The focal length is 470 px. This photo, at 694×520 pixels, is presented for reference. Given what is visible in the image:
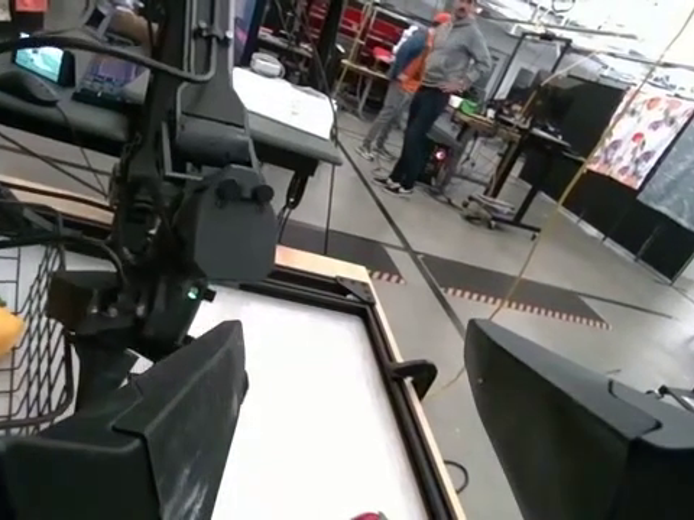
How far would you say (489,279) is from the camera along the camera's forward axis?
11.236 feet

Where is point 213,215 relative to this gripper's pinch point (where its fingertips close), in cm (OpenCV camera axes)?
(-8.7, -4.7, 18.1)

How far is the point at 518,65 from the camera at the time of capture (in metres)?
5.169

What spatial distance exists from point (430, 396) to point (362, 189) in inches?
99.75

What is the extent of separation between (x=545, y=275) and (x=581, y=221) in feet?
8.006

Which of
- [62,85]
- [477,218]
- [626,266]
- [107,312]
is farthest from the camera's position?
[626,266]

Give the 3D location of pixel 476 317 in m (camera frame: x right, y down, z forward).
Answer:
(0.759, 0.340, 2.836)

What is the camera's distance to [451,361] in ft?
7.689

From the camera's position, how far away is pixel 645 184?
5.303 metres

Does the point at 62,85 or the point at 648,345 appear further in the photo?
the point at 648,345

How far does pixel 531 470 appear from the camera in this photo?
8.3 cm

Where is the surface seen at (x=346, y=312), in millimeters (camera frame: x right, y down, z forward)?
(-3, 83, 739)

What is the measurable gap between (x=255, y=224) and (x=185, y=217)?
4.5 centimetres

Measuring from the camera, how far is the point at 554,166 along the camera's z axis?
16.712ft

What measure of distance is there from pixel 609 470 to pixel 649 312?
15.529 feet

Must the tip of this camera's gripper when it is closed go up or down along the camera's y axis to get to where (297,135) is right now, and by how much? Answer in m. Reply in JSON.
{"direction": "up", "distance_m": 0.294}

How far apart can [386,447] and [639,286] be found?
16.307 feet

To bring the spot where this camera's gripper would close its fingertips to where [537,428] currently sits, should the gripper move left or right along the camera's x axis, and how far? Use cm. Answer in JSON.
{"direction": "right", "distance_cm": 2.9}

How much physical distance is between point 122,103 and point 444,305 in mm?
2249

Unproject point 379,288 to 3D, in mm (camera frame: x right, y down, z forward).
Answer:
(181, 164, 2730)

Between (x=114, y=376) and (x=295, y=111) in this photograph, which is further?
(x=295, y=111)

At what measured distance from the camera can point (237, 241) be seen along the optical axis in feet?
0.988

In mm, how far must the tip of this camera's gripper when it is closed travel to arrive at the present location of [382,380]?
536

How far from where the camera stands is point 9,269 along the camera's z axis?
0.533 metres

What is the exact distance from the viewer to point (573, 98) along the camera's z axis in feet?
14.123

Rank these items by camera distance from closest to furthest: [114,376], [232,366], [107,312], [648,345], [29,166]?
[232,366], [107,312], [114,376], [29,166], [648,345]

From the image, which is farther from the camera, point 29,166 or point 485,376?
point 29,166
